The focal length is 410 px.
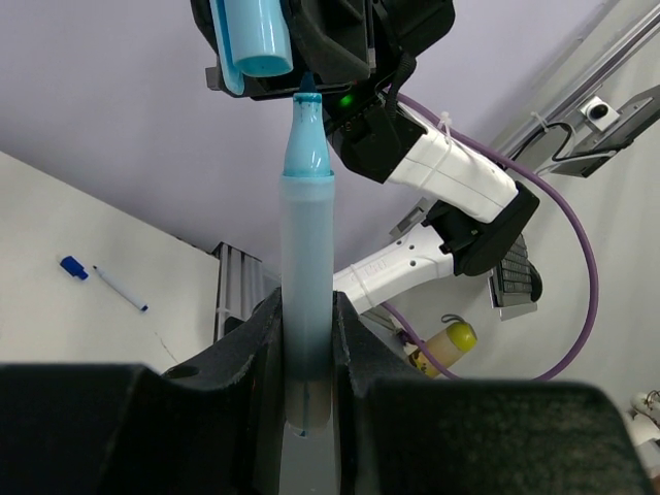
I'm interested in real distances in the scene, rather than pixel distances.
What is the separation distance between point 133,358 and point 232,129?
1.209 ft

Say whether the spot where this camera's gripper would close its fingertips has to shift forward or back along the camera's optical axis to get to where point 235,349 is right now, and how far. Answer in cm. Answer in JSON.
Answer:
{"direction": "back", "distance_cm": 6.1}

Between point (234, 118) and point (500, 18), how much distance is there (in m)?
0.45

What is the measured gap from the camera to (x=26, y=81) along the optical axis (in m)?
0.55

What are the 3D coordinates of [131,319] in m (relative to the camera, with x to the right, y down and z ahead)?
(-0.252, 0.088, 0.513)

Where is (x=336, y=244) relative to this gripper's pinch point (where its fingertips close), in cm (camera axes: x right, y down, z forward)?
(2.2, -2.8, 66.7)

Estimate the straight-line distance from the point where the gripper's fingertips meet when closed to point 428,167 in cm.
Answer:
24.7

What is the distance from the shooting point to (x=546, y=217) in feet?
3.28

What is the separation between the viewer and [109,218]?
24.16 inches

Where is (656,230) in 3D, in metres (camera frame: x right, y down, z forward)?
(0.902, -0.054, 1.098)

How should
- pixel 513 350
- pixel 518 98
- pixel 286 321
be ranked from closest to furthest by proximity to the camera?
pixel 286 321, pixel 518 98, pixel 513 350

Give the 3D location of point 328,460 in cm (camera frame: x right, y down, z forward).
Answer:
(0.0, 30.0, 57.3)

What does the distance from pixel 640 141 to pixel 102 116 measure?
109.9cm

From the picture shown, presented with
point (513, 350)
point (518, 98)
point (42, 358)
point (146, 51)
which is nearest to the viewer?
point (42, 358)

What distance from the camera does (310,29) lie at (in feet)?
0.42

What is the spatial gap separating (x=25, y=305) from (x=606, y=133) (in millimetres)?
841

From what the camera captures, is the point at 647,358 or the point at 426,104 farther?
the point at 647,358

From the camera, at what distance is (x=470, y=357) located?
1.30m

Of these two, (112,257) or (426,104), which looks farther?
(426,104)

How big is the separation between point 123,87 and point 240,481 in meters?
0.64

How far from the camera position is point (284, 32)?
10.4cm

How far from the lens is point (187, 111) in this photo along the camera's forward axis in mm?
611

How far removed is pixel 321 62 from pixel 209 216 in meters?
0.62

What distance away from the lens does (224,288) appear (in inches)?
26.94

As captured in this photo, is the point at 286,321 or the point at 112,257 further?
the point at 112,257

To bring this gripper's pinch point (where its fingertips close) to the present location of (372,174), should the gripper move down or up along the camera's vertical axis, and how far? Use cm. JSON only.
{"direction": "up", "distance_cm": 7.8}

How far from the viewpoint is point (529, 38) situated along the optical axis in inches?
25.80
